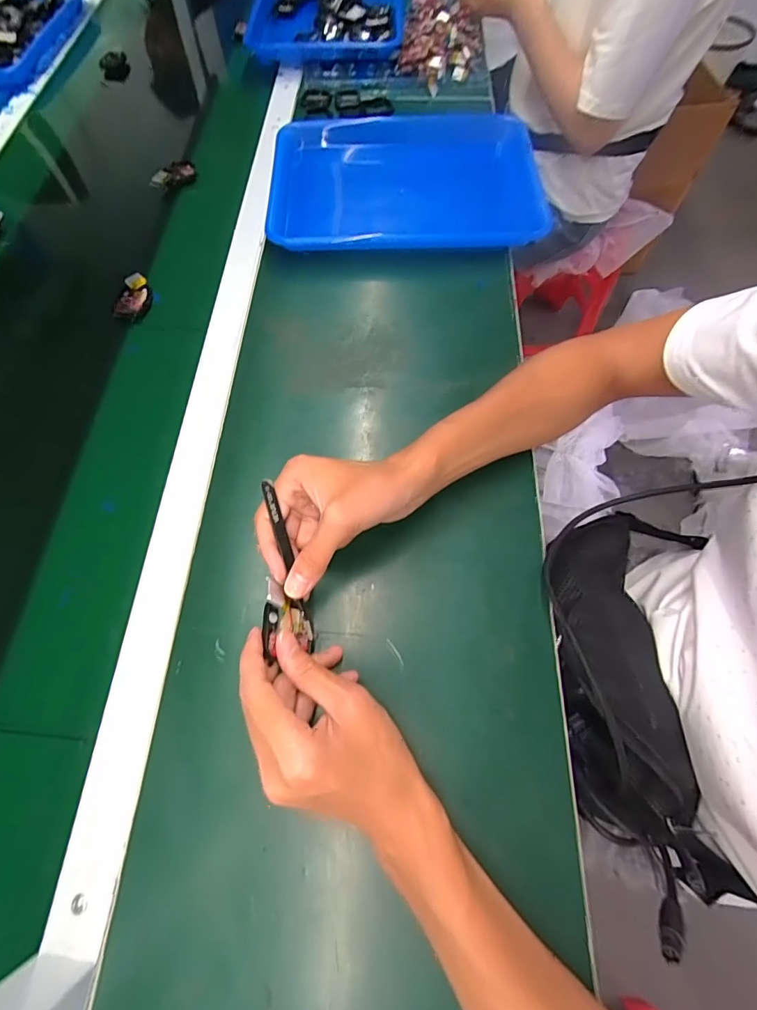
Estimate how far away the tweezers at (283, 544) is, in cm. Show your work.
Edge pixels: (267, 479), (298, 607)
Physical size across the view ≈ 9.6 cm
Size in pixels = √((298 - 267)² + (607 - 479)²) = 132 px
Focal length ≈ 450 px
Distance from the camera = focal length · physical size / size in pixels = 450 · 9.6 / 132 = 32.7 cm
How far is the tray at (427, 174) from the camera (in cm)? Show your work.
Edge pixels: (267, 205), (549, 201)
Physical size across the view ≈ 36.6 cm
Size in pixels = √((549 - 267)² + (205 - 201)²) = 282 px
Distance from the camera = focal length · physical size / size in pixels = 450 · 36.6 / 282 = 58.4 cm
